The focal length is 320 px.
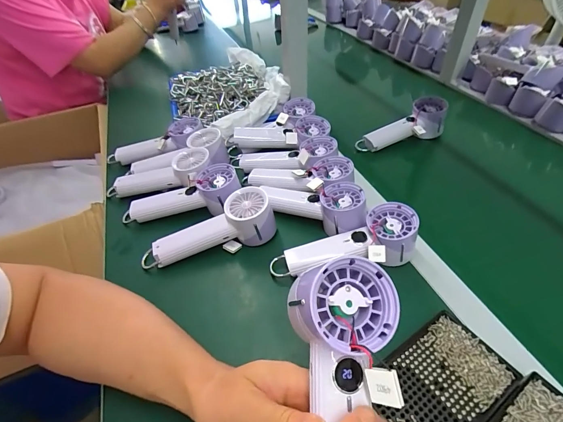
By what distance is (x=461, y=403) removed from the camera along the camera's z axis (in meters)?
0.301

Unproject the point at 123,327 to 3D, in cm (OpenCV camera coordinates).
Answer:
(-15.3, 11.3, 31.0)

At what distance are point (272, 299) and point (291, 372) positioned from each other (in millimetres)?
171

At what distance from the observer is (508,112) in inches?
28.25

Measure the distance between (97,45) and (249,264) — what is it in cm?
79.6

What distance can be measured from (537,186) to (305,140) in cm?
61.7

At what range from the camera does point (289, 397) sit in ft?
0.746

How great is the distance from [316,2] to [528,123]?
139.5 cm

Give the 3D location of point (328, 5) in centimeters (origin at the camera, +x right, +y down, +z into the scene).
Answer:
(18.2, -80.2, 124.6)

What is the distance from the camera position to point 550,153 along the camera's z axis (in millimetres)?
697

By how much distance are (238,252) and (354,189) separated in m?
0.190

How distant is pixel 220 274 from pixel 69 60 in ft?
2.582

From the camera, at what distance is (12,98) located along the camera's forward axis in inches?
36.73

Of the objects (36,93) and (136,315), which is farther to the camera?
(36,93)

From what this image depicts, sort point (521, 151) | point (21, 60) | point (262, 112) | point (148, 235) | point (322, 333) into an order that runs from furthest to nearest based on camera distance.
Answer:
point (21, 60)
point (521, 151)
point (262, 112)
point (148, 235)
point (322, 333)

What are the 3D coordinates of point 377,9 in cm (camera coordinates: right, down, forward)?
(32.7, -68.3, 108.1)

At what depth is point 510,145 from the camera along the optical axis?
791 millimetres

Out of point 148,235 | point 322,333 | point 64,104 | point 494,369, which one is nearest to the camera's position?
point 322,333

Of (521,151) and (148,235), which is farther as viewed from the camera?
(521,151)

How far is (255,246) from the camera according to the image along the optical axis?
46.8 centimetres

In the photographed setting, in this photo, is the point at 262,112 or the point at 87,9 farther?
the point at 87,9

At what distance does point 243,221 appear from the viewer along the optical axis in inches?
16.79

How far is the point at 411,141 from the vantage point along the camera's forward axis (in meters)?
0.646
